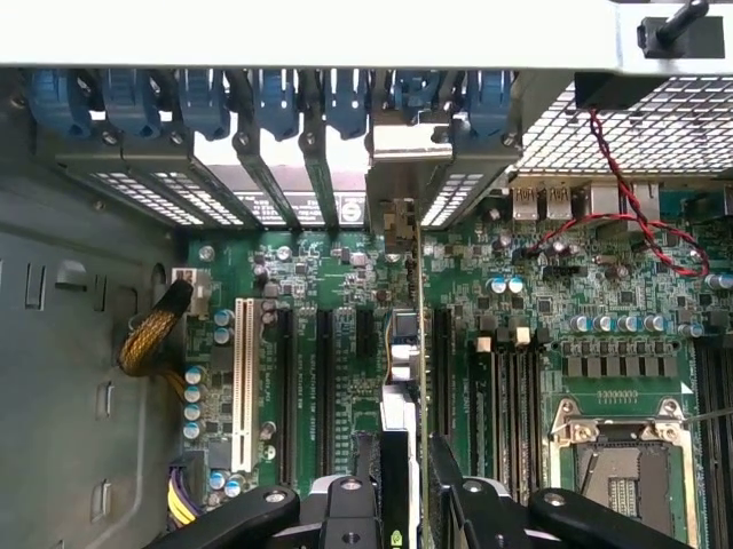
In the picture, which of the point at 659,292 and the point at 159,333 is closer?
the point at 159,333

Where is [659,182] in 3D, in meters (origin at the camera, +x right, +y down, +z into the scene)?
(0.148, -0.049, 0.225)

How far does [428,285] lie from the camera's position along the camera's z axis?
0.244 metres

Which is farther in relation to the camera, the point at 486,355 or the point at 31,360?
the point at 486,355

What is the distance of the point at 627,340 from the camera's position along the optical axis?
0.798 feet

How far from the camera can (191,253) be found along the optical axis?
24.4 cm

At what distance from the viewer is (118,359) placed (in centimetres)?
18.0

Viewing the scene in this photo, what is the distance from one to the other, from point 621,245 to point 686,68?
166mm

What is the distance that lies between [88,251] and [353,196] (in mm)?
130

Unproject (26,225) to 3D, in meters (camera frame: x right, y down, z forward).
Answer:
(-0.103, -0.016, 0.135)

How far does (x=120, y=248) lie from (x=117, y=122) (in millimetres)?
78

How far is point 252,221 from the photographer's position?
227mm

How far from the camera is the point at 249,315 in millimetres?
228

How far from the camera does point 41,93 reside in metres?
0.121

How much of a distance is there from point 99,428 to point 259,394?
0.257 ft

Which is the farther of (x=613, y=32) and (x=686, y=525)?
(x=686, y=525)

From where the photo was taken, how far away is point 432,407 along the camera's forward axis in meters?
0.236
